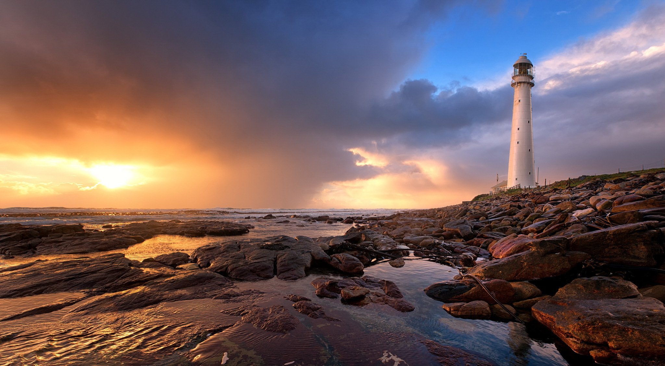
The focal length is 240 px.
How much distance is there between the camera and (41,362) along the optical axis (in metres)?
3.35

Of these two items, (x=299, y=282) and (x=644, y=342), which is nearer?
(x=644, y=342)

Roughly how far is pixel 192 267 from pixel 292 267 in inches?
143

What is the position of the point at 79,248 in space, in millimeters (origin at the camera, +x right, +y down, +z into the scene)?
(-12315, 3203, 11758)

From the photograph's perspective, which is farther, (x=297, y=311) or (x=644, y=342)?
(x=297, y=311)

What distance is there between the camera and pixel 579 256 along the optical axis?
18.7 feet

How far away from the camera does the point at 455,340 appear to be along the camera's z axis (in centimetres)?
434

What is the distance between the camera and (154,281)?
681cm

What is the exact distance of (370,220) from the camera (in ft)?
119

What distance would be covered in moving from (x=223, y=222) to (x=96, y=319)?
84.6ft

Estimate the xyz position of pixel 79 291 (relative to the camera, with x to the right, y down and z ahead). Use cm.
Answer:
(-660, 281, 629)

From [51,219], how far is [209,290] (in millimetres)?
42538

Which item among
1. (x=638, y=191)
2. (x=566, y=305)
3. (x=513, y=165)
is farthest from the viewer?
(x=513, y=165)

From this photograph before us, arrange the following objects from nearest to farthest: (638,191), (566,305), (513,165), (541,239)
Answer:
(566,305), (541,239), (638,191), (513,165)

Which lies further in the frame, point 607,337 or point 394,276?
point 394,276

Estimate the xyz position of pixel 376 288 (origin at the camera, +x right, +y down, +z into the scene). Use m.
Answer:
(1.27, 3.03, 6.94)

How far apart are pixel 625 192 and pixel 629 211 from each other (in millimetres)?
7258

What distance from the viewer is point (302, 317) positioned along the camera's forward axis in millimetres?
5070

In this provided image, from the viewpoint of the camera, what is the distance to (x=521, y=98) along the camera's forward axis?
40.7m

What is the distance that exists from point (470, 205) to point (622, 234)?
36.8 metres

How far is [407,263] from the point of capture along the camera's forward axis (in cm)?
1010

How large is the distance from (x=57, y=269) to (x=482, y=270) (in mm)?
12736

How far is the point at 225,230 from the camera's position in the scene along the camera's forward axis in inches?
800
